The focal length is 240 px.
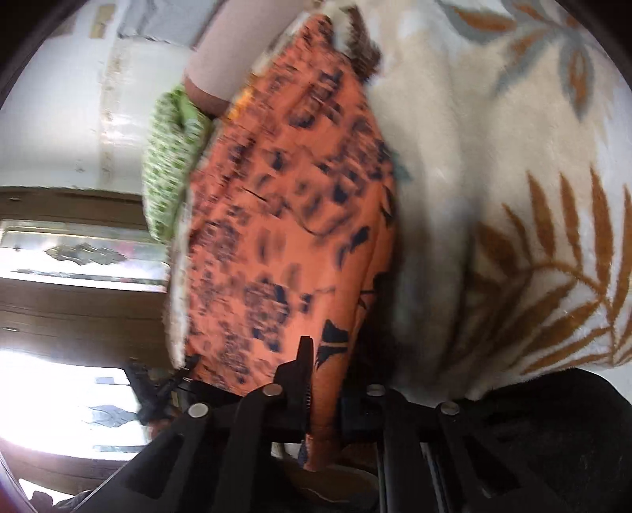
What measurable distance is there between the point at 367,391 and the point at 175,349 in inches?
29.38

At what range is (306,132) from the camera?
0.612 ft

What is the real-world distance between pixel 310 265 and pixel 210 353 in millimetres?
277

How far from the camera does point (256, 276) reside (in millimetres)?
231

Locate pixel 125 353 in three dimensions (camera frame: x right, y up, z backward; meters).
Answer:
(-1.012, -0.396, -0.914)

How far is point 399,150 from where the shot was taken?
12.1 centimetres

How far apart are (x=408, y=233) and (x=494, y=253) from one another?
45 millimetres

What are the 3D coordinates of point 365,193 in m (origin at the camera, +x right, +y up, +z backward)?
(0.025, 0.045, -0.124)

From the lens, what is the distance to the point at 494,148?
0.254 feet

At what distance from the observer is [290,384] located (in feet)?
0.288

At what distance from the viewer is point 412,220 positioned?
11.4cm

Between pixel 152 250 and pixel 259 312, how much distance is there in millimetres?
1319

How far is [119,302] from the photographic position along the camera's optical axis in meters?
0.950

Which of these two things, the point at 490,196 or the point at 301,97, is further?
the point at 301,97

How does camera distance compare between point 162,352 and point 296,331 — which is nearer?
point 296,331

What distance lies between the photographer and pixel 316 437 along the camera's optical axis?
3.06 inches

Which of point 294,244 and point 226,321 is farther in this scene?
point 226,321

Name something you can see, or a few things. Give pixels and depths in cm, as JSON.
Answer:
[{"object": "blanket", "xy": [513, 165], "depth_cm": 7.2}]
